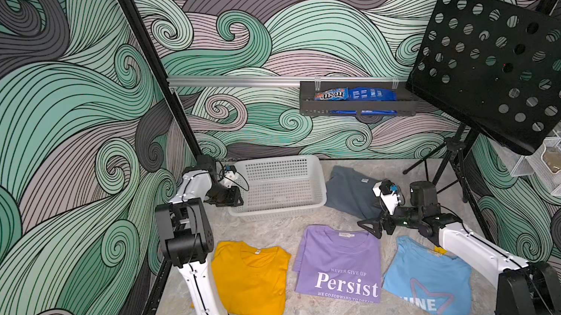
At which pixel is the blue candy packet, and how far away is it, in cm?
(365, 94), 93.6 cm
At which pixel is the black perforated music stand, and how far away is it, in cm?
(493, 65), 66.0 cm
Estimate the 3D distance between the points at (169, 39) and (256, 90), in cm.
30.9
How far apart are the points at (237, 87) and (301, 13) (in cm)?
34.9
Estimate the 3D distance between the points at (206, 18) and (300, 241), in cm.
77.2
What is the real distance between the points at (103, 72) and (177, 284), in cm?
64.8
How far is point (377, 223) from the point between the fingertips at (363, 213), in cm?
10.6
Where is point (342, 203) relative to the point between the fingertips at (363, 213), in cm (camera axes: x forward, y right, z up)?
20.3, -5.0, 1.5
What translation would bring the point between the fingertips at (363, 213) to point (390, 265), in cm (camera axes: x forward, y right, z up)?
6.3, 9.8, -18.1
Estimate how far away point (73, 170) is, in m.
0.62
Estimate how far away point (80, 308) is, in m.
0.64
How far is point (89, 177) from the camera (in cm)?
66.9
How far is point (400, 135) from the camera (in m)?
1.19
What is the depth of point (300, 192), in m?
1.11
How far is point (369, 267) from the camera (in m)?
0.90
